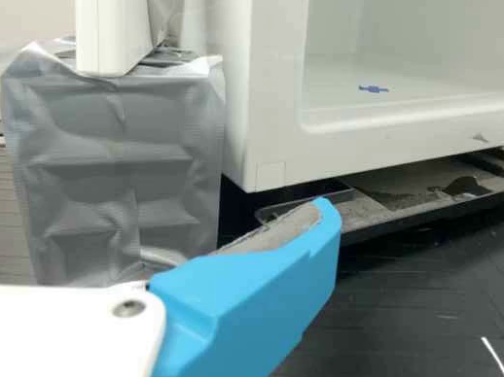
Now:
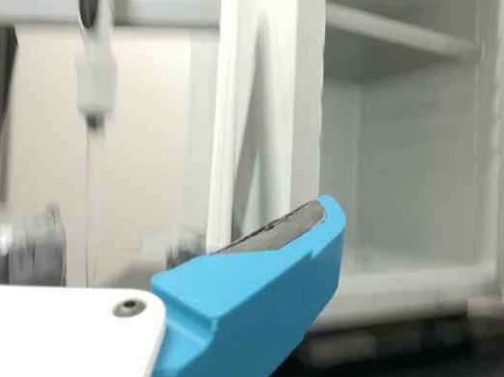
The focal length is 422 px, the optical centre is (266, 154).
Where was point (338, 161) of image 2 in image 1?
out of view
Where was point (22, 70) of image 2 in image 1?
out of view
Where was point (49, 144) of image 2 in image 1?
out of view
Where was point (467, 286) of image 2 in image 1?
out of view
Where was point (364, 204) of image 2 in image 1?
[371, 14]
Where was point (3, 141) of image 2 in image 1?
out of view
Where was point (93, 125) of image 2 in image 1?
out of view
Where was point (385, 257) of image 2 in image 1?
[401, 85]
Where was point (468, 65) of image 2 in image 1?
out of view
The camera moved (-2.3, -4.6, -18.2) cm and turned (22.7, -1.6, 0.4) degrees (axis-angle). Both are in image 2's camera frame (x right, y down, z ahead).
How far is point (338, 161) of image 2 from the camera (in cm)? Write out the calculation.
Same point in image 1: out of view, so can't triangulate
Depth by eye: about 76.0 cm
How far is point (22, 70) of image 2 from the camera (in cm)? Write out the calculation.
Same point in image 1: out of view, so can't triangulate
Depth by eye: about 117.5 cm
